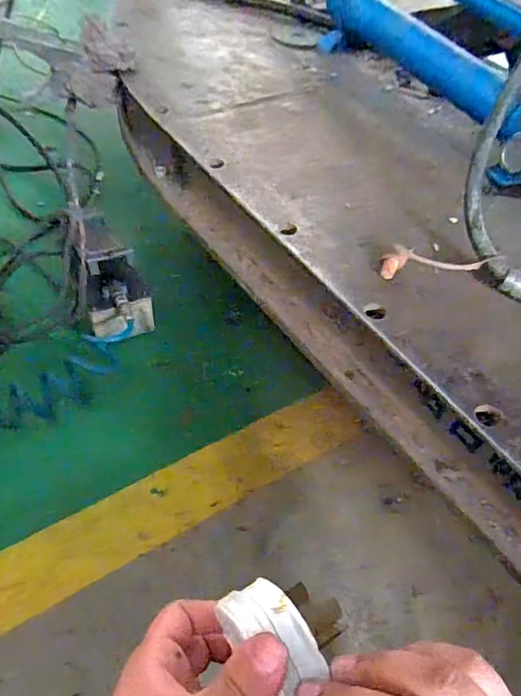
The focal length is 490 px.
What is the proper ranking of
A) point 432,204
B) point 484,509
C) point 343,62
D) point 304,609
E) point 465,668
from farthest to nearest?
point 343,62, point 304,609, point 432,204, point 484,509, point 465,668

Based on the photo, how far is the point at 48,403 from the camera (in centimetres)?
101.6

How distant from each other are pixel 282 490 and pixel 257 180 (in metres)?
0.56

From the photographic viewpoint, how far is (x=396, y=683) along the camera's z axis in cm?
19.0

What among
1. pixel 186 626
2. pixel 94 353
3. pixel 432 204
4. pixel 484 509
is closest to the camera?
pixel 186 626

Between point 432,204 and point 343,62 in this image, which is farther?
point 343,62

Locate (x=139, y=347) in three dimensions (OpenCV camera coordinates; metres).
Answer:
(-0.274, 0.007, 1.115)

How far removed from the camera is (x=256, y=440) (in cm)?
99.1

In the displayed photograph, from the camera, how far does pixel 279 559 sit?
872 millimetres

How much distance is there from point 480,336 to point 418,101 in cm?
53.5

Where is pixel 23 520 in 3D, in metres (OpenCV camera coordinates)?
(-0.492, 0.361, 0.958)

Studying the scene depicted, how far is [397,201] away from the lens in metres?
0.66

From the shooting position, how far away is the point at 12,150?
1642 millimetres

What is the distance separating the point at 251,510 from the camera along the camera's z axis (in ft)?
2.98

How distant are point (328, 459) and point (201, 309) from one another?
1.462 feet

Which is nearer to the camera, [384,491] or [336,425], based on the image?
[384,491]

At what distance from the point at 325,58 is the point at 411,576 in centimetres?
91.2

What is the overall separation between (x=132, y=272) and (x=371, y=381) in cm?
67.8

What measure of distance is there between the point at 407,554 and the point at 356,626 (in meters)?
0.16

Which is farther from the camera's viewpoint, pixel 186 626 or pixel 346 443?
pixel 346 443

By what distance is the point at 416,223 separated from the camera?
2.036 ft

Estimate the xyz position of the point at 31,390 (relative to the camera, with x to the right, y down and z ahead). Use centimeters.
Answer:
(-47.1, 9.4, 99.9)

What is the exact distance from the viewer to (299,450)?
0.98 meters
